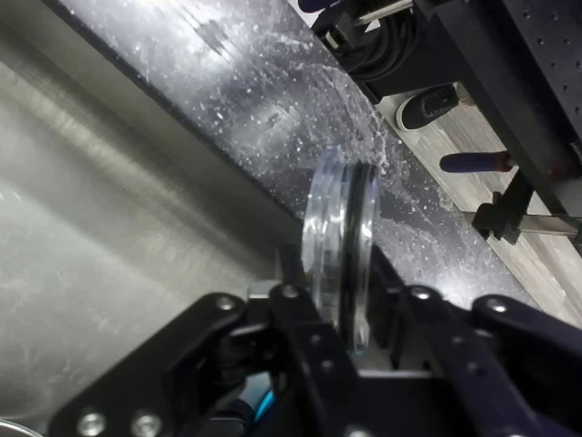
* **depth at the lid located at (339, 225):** 6in
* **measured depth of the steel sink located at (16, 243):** 11in
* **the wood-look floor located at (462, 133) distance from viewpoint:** 59in
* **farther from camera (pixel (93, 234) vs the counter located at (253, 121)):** Pixel (93, 234)
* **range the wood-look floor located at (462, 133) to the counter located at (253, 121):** 55in
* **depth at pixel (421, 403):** 4in
